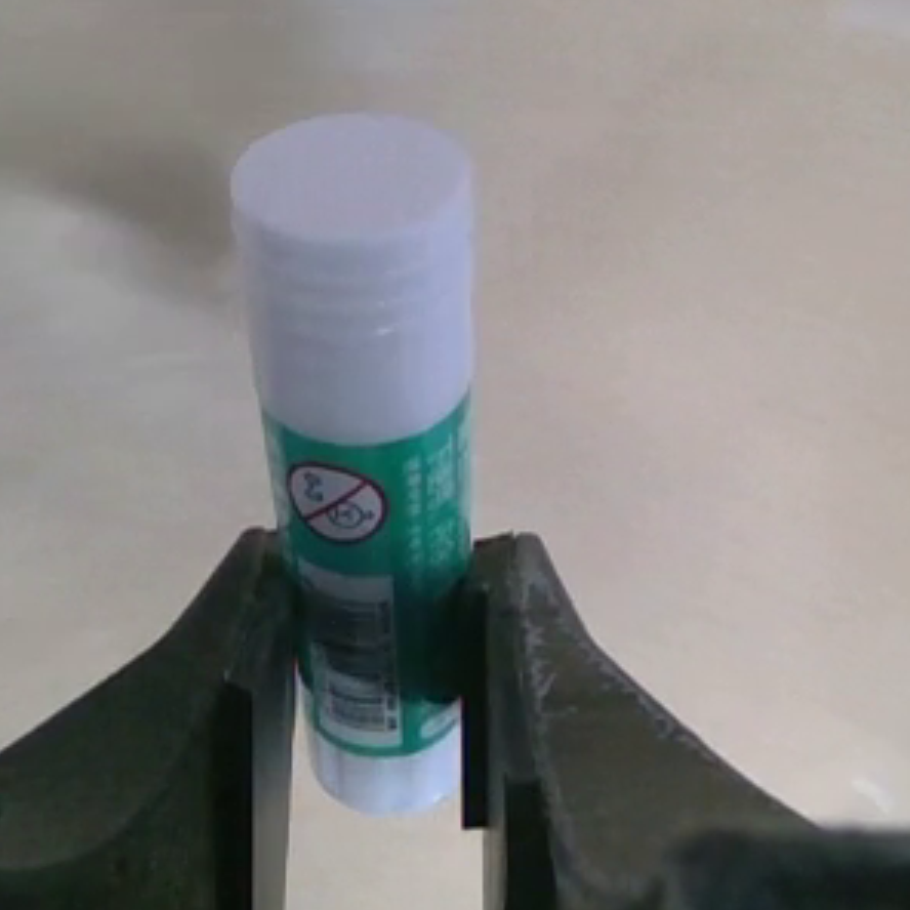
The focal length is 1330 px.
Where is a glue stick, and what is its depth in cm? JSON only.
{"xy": [355, 189], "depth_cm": 10.2}
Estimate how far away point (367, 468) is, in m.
0.11
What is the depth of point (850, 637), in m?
0.29
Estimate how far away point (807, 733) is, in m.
0.31
